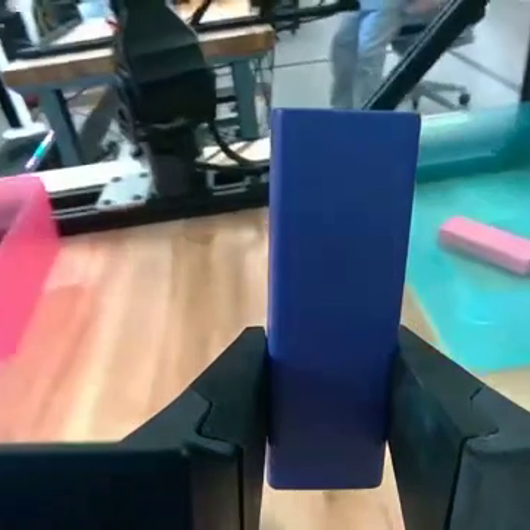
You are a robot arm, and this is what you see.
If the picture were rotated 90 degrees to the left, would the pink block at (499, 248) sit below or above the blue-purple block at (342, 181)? above
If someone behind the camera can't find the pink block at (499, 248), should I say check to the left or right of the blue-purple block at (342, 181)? right
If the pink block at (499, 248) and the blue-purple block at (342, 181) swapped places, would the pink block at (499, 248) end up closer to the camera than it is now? yes
